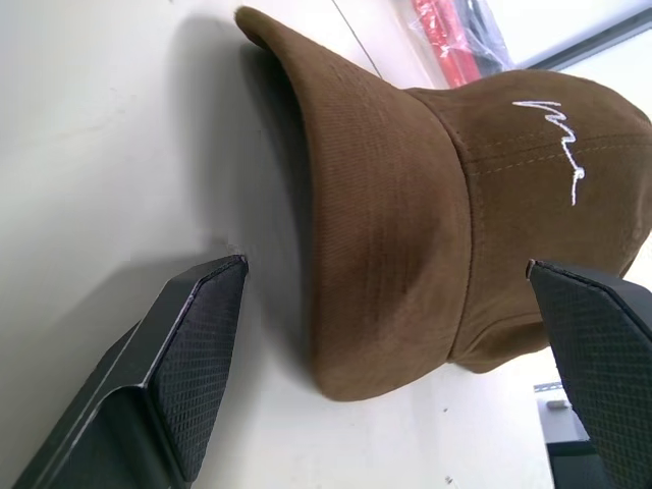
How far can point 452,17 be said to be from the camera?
15.52 inches

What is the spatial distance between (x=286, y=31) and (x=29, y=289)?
0.298 ft

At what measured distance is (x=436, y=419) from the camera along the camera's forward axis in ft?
0.608

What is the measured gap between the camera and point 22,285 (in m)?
0.065

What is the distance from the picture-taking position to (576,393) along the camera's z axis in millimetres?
82

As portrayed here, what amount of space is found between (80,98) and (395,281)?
3.41 inches

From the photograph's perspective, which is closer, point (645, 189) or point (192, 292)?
point (192, 292)

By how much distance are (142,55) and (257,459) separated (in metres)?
0.103

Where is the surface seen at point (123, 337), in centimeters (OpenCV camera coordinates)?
(-3.4, 1.6, 7.0)

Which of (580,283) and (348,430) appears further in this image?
(348,430)

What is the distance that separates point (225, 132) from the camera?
0.114 metres

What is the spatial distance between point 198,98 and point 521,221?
12.1 centimetres

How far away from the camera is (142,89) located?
9.8 centimetres

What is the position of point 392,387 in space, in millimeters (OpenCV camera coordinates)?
(25, 50, 140)

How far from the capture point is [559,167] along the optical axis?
149 mm

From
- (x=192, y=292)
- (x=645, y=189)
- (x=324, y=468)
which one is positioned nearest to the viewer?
(x=192, y=292)

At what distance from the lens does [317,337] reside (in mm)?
105

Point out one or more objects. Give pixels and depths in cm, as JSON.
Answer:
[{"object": "brim", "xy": [356, 234], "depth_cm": 10.4}]
